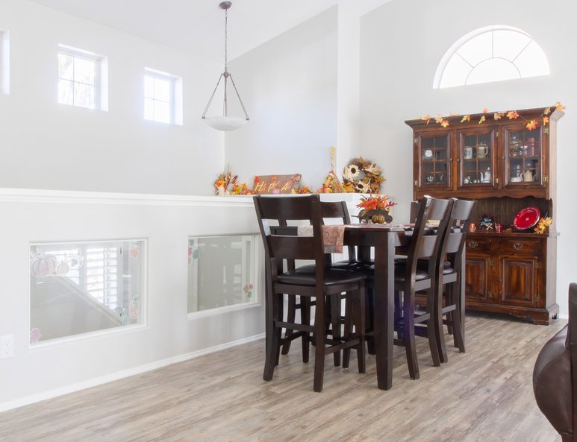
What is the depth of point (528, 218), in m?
5.04
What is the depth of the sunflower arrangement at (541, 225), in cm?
477.3
